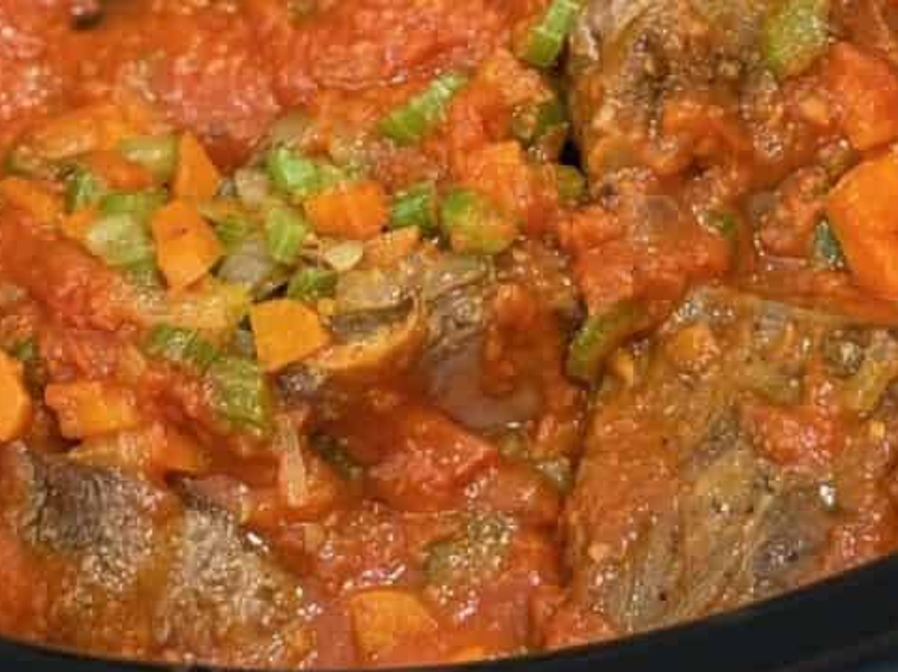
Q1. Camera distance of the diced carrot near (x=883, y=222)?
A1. 592mm.

